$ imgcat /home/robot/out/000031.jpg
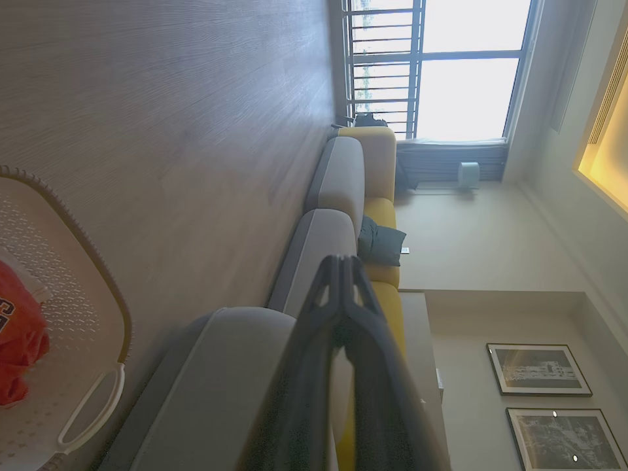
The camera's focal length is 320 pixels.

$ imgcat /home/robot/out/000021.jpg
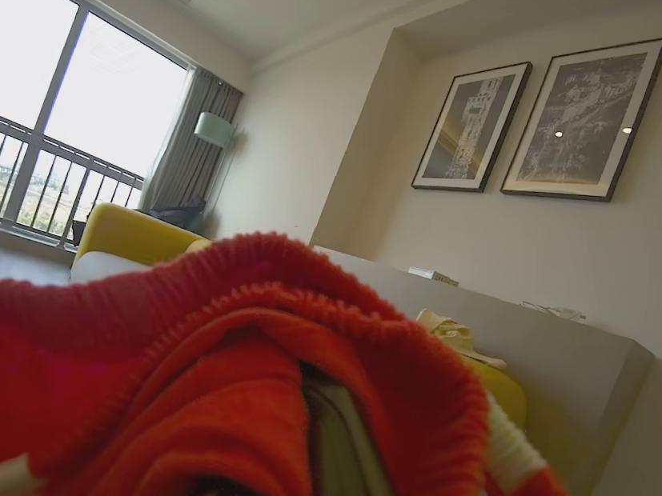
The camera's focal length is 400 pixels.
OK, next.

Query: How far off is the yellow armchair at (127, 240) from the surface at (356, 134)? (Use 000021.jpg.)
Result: roughly 1.46 m
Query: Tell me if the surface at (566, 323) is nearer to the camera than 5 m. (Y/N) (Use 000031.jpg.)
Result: Y
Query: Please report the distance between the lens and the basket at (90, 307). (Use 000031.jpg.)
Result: roughly 0.47 m
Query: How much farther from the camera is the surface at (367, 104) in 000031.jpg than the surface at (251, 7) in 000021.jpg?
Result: 0.69 m
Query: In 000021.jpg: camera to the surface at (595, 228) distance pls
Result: roughly 1.36 m
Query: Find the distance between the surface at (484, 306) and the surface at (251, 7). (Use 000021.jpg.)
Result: roughly 2.52 m
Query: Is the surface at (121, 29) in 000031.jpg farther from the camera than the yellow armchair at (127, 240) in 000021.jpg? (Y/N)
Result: N
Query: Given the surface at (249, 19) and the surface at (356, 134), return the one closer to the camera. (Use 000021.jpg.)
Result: the surface at (356, 134)
